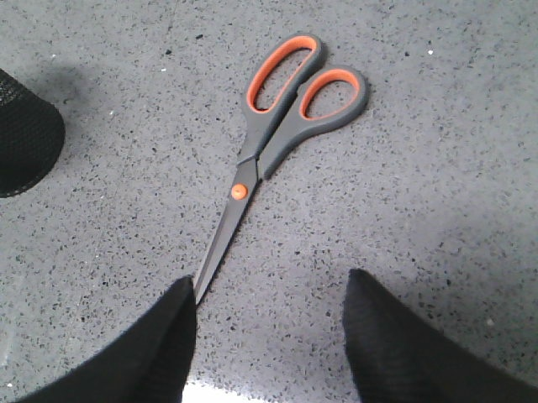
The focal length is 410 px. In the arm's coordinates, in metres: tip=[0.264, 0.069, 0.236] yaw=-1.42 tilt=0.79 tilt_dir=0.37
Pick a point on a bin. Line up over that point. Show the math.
Bin: at (25, 135)
Going straight down, the gripper lands at: (322, 334)
Gap right in the image: about -0.194 m
Gap up in the image: about 0.141 m
Image right, in the arm's axes = (cos(yaw), sin(yaw)) = (cos(-1.42), sin(-1.42)) = (0.150, -0.989)
Image up, in the arm's axes = (-sin(yaw), cos(yaw)) = (0.989, 0.150)
Move = gap right * image right + gap up * image up = -0.194 * (0.150, -0.989) + 0.141 * (0.989, 0.150) = (0.110, 0.213) m
New position = tip + move = (0.264, 0.069) + (0.110, 0.213) = (0.374, 0.282) m
Distance to move = sqrt(0.110^2 + 0.213^2) = 0.240 m
Lined up already (within 0.02 m)? 0.240 >= 0.02, so no
